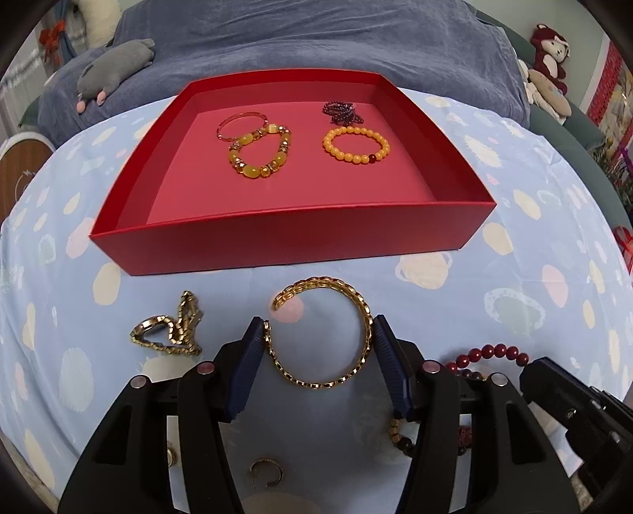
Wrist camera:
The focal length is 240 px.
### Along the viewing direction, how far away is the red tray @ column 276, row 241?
121mm, roughly.

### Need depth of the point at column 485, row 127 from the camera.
The camera is 296mm from the point at column 485, row 127.

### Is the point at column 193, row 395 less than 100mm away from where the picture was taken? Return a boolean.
true

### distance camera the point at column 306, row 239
It's about 123mm away.

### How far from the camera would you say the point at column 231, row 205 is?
Looks like 168mm.

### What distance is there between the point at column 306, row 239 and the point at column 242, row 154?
Estimated: 131mm.

